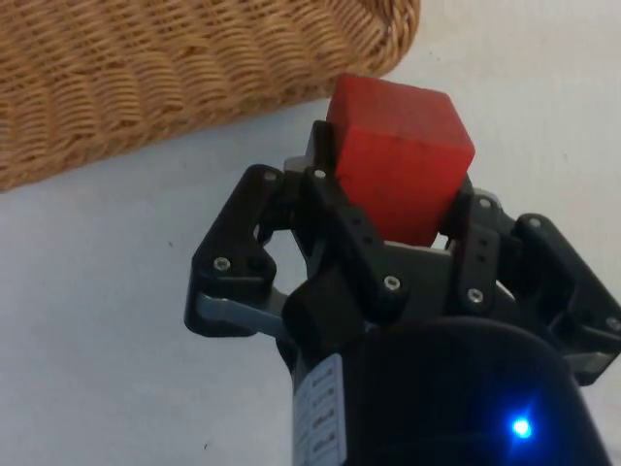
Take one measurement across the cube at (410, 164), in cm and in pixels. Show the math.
Actual size ≈ 4.4 cm
Edge pixels: (338, 150), (465, 176)
Size in the image = √((465 - 338)² + (176 - 150)²) = 130 px
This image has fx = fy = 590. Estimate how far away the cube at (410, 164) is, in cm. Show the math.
Distance from the camera = focal length × actual size / size in the image = 590 × 4.4 / 130 = 20.0 cm
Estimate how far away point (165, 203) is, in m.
0.417
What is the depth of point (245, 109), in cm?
32.6
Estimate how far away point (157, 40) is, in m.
0.335
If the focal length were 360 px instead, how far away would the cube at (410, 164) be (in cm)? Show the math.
Distance from the camera = focal length × actual size / size in the image = 360 × 4.4 / 130 = 12.2 cm
